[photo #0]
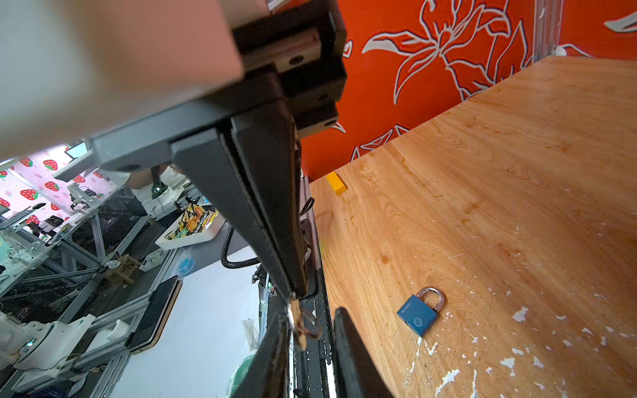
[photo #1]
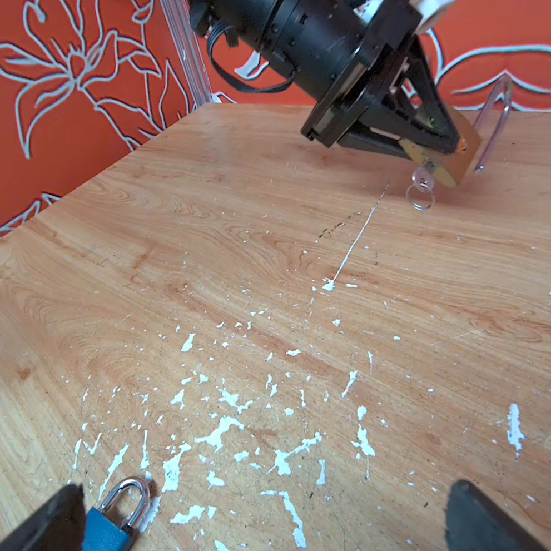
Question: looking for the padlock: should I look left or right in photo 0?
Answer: right

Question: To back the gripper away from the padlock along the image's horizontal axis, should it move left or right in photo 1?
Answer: right

